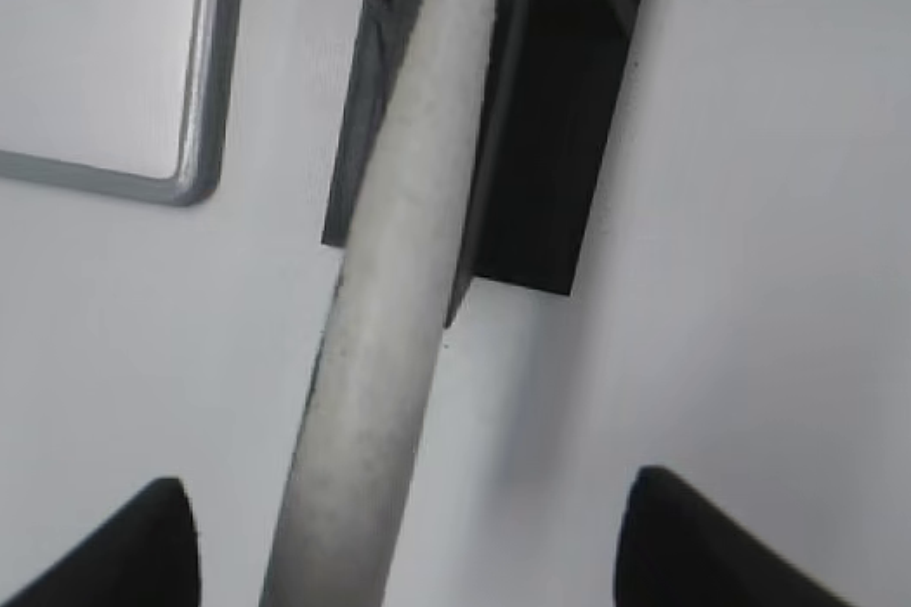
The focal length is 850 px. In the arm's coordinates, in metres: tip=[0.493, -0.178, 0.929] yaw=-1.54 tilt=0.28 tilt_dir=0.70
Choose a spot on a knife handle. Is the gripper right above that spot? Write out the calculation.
Knife handle: at (373, 382)
Going straight down, the gripper lands at: (417, 522)
Gap right in the image ≈ -0.006 m
Gap up in the image ≈ 0.022 m
Image right, in the arm's axes = (cos(yaw), sin(yaw)) = (cos(-1.54), sin(-1.54)) = (0.031, -1.000)
Image up, in the arm's axes = (-sin(yaw), cos(yaw)) = (1.000, 0.031)
Move = gap right × image right + gap up × image up = -0.006 × (0.031, -1.000) + 0.022 × (1.000, 0.031) = (0.022, 0.007) m
Target = tip + move = (0.493, -0.178) + (0.022, 0.007) = (0.515, -0.171) m
Distance to move = √(0.022² + 0.007²) = 0.023 m
Lined up (within 0.02 m)? 0.023 ≥ 0.02, so no
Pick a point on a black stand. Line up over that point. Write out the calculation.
Black stand: at (554, 137)
Going straight down, the gripper lands at: (417, 522)
Gap right in the image ≈ 0.020 m
Gap up in the image ≈ 0.062 m
Image right, in the arm's axes = (cos(yaw), sin(yaw)) = (cos(-1.54), sin(-1.54)) = (0.031, -1.000)
Image up, in the arm's axes = (-sin(yaw), cos(yaw)) = (1.000, 0.031)
Move = gap right × image right + gap up × image up = 0.020 × (0.031, -1.000) + 0.062 × (1.000, 0.031) = (0.063, -0.018) m
Target = tip + move = (0.493, -0.178) + (0.063, -0.018) = (0.556, -0.196) m
Distance to move = √(0.063² + (-0.018)²) = 0.066 m
Lined up already (within 0.02 m)? 0.066 ≥ 0.02, so no
